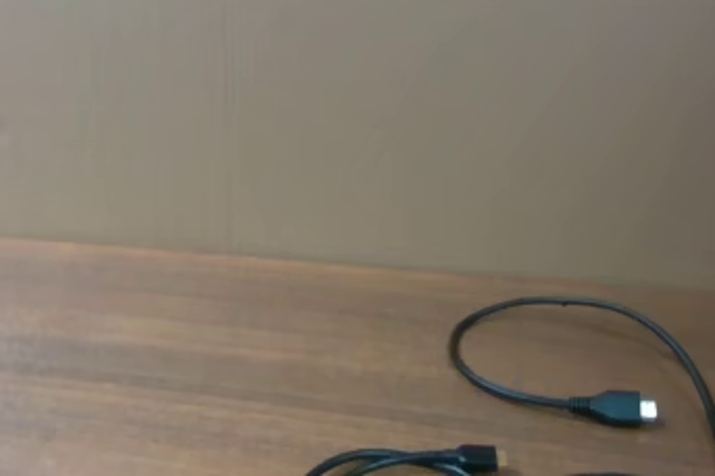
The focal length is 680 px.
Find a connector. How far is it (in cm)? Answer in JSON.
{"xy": [618, 408], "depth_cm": 41.4}
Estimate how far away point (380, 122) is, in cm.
58.6
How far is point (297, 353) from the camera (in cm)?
49.4
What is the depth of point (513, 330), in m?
0.524
